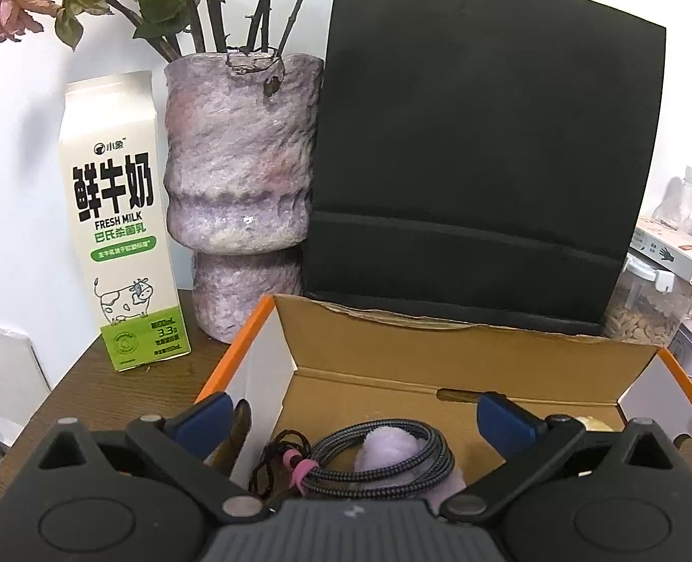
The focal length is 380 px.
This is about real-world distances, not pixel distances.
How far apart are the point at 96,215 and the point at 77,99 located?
3.48 inches

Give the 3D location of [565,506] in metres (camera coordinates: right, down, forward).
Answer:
(0.038, 0.039, 0.050)

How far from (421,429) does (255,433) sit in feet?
0.33

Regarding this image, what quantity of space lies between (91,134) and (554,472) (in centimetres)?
28.4

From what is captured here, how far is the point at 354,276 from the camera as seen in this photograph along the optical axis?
0.28 m

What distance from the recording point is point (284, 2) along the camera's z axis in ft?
0.93

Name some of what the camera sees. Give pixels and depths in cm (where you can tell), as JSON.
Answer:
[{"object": "milk carton", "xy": [118, 221], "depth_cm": 22.9}, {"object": "purple vase", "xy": [240, 175], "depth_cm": 24.0}, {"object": "open cardboard box", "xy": [461, 349], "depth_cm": 26.0}, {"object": "coiled braided cable", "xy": [384, 459]}]

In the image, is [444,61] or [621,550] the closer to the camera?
[621,550]

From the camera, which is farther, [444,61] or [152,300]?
[152,300]

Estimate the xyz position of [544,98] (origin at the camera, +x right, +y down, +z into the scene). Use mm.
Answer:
(132, -126, 212)

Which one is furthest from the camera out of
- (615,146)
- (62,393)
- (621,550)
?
(62,393)

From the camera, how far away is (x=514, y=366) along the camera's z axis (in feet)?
0.85

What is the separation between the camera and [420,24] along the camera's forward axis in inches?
8.04

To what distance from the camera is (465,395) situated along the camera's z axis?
0.907 feet

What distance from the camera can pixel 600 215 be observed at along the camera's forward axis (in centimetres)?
23.5

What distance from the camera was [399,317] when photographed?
261 mm

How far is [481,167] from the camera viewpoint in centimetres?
24.1

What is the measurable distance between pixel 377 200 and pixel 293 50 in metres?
0.18
